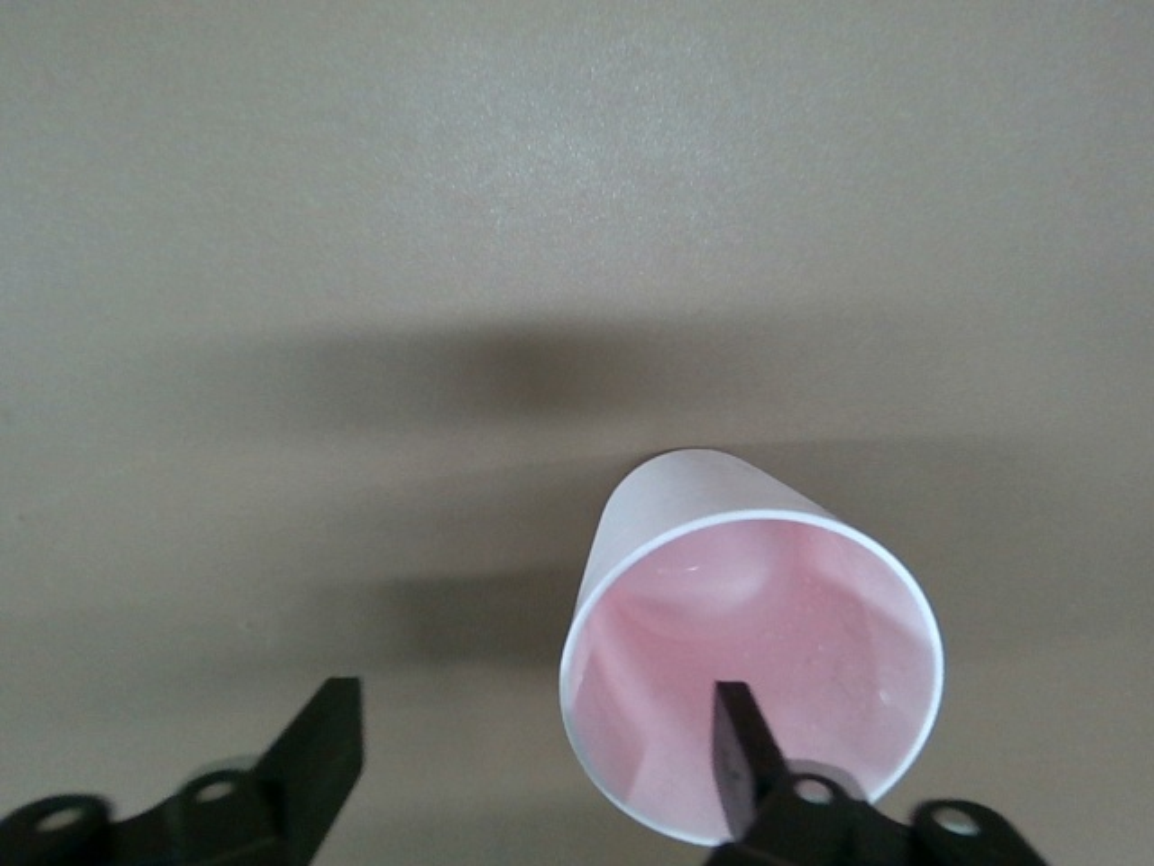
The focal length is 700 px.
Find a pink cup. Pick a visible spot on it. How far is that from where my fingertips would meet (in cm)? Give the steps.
Where the fingertips would meet: at (538, 705), depth ≈ 16.4 cm
Pink cup: at (718, 576), depth ≈ 21.5 cm
Forward = object depth - fingertip depth = 21.5 - 16.4 = 5.1 cm
Right of the fingertips ≈ 5.2 cm
Down from the fingertips ≈ -2.1 cm
Straight-line distance = √(forward² + right² + down²) = √(5.1² + 5.2² + (-2.1)²) = 7.6 cm
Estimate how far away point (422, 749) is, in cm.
23.2
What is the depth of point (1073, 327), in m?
0.199
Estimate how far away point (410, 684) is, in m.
0.225
